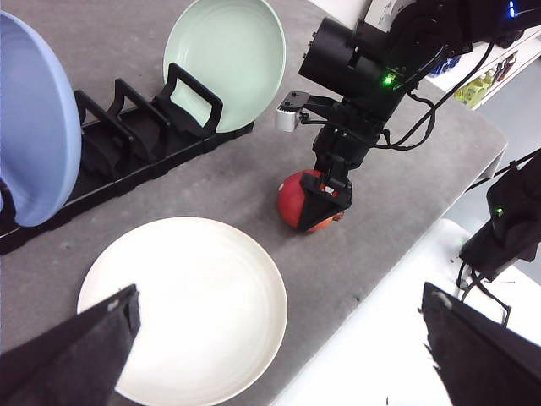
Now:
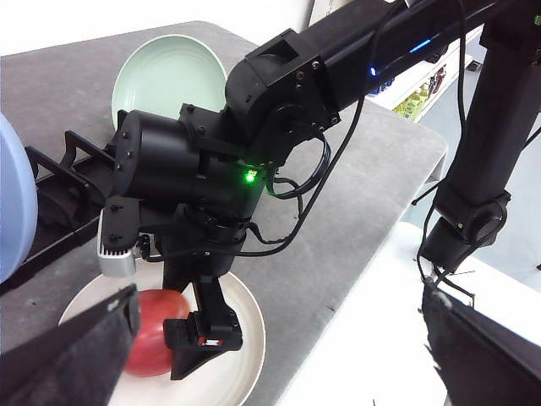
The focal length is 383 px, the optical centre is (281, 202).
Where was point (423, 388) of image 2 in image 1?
[440, 395]
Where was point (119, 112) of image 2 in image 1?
[171, 64]
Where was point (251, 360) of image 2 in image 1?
[269, 338]
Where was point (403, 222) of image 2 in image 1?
[446, 219]
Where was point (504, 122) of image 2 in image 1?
out of view
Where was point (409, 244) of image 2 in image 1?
[449, 243]
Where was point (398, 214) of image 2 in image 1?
[442, 209]
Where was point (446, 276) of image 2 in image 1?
[482, 282]
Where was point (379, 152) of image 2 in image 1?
[432, 140]
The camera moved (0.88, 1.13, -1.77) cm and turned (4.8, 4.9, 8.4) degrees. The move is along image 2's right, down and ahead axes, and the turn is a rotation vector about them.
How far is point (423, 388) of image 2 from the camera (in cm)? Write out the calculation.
Same point in image 1: (440, 395)
Lens distortion: small
Without the rotation = (440, 395) rotated by (-4.8, -4.9, -8.4) degrees = (438, 406)
Disparity in y = 406 - 388 = 18 px
Pixels from centre = 406 - 202 = 204 px
Depth = (focal length · move down - pixels from centre · move ahead) / disparity = (383 · 1.13 - 204 · (-1.77)) / 18 = (432.79 - (-361.08)) / 18 = 793.87 / 18 = 44.1 cm
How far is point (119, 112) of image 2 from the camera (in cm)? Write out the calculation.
Same point in image 1: (171, 64)
Lens distortion: small
Without the rotation = (171, 64) rotated by (-4.8, -4.9, -8.4) degrees = (121, 115)
Disparity in y = 115 - 112 = 3 px, too small to triangulate
Depth ≈ 57.1 cm
